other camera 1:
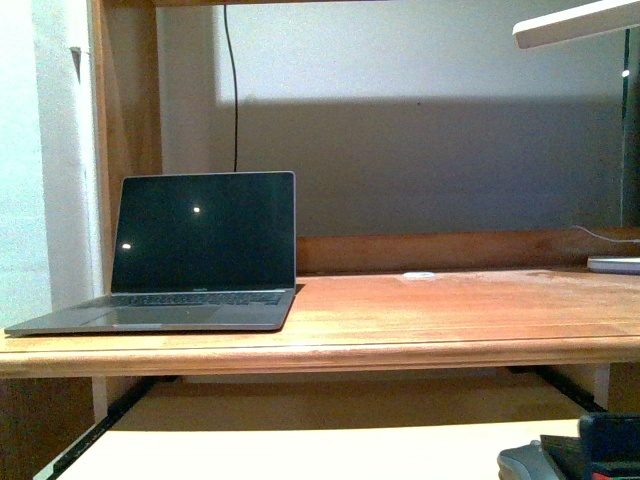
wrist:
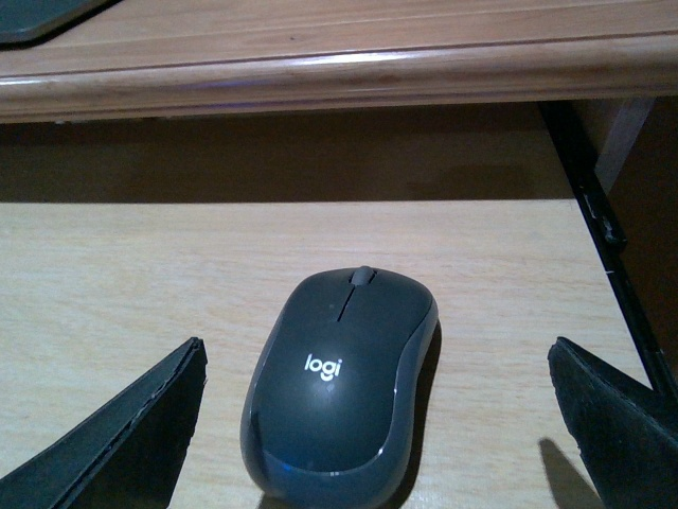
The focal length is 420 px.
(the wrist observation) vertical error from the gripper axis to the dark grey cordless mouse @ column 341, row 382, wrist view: 23 mm down.
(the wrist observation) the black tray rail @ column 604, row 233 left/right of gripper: Right.
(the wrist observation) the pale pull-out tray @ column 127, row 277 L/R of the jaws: Left.
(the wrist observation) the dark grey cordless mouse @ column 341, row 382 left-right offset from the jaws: 7 mm left.
